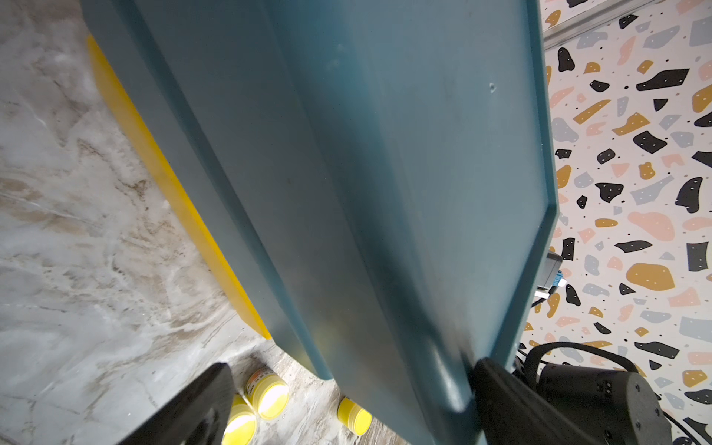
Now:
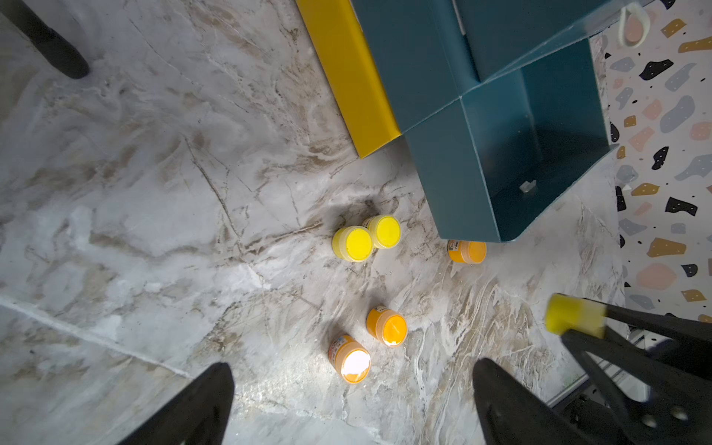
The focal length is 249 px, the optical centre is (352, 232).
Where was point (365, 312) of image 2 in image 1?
out of view
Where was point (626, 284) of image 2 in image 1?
hidden
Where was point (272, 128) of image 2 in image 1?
[110, 318]
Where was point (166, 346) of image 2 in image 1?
out of view
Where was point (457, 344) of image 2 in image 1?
out of view
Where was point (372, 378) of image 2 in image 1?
out of view
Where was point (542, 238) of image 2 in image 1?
hidden
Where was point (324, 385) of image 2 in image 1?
out of view
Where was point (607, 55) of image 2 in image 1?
hidden
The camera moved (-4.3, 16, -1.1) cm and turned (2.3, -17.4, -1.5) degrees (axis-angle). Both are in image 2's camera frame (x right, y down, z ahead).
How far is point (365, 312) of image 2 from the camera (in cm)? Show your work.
Match in image 1: out of view, so can't triangulate
Depth by eye ≈ 28.0 cm
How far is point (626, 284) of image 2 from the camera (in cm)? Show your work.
Match in image 1: hidden, so can't triangulate
Depth by eye ≈ 58.4 cm
